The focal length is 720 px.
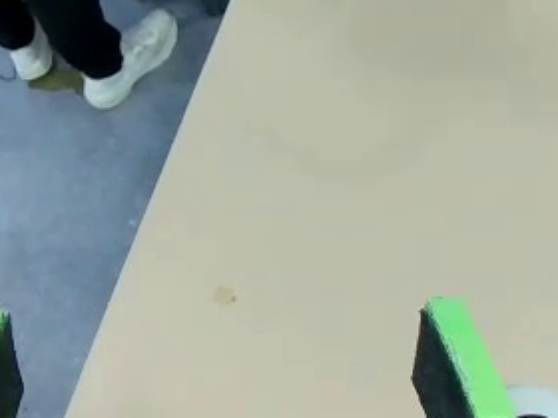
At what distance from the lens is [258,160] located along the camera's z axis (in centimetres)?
67.9

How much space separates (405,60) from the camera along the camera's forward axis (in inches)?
27.04

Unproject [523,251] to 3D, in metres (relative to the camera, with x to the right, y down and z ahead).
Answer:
(0.210, 0.040, 0.601)

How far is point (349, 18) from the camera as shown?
2.351 ft

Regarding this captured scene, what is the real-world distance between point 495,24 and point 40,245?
1.316 metres

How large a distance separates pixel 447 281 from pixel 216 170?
23.8 centimetres

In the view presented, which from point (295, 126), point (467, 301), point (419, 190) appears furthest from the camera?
point (295, 126)

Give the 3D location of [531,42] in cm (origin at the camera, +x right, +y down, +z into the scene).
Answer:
(25.0, -15.8, 67.1)

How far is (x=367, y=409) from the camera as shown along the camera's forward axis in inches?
22.77

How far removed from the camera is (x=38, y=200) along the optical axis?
1.740 metres

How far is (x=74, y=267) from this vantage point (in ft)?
5.436

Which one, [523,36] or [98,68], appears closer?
[523,36]

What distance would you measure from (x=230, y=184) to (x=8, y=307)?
3.860ft

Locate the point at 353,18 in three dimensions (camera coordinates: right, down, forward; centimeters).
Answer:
(7.8, -19.2, 71.6)

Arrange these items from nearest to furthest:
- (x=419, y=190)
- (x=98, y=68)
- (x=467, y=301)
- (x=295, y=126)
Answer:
(x=467, y=301)
(x=419, y=190)
(x=295, y=126)
(x=98, y=68)

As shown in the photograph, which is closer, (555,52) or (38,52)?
(555,52)

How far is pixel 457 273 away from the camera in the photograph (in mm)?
605

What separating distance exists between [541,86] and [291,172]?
0.251m

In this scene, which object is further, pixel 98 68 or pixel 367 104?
pixel 98 68

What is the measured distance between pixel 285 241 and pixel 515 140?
22.8 centimetres

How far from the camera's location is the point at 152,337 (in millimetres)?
633

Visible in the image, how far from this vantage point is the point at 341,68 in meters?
0.698

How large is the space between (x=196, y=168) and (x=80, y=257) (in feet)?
3.491
